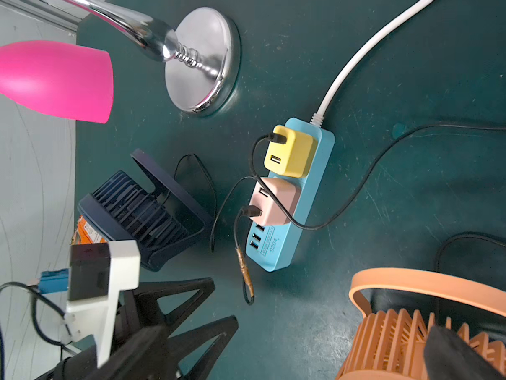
How wide does the hand have to open to take the yellow plug seen at column 288, row 158, in cm? Leave out the unit. Answer: 4.9
Depth to the light-blue power strip seen at column 274, row 252, please. Use cm. Leave out the unit. Answer: 31.3
